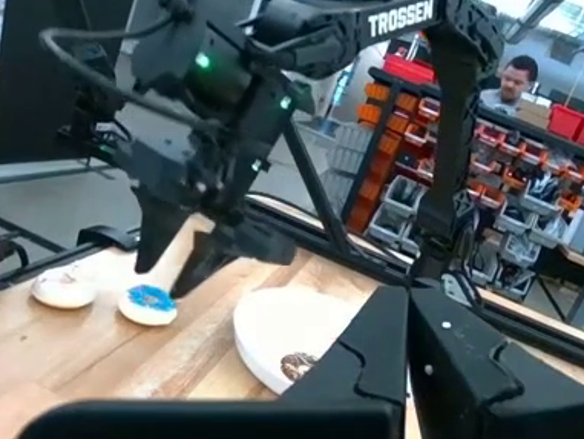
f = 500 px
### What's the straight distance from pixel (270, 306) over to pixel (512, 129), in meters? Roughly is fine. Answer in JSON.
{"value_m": 1.89}

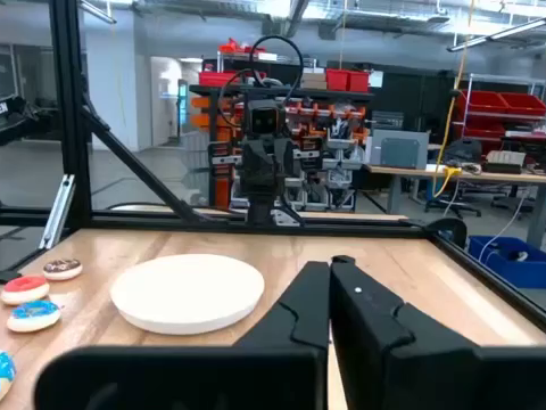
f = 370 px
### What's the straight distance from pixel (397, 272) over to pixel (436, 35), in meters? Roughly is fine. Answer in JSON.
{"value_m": 4.76}

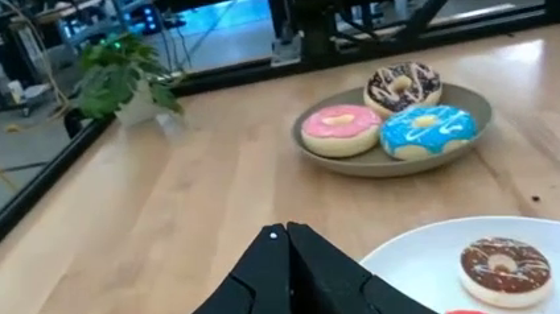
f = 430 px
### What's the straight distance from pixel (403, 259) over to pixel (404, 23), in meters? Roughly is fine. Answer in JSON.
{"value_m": 0.53}

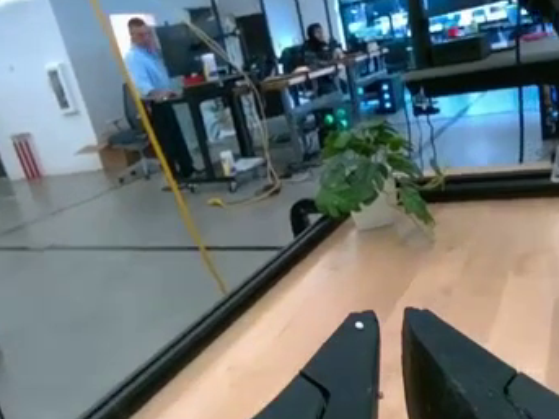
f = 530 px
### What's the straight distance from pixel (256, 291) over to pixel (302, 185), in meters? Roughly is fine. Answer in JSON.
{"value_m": 3.68}

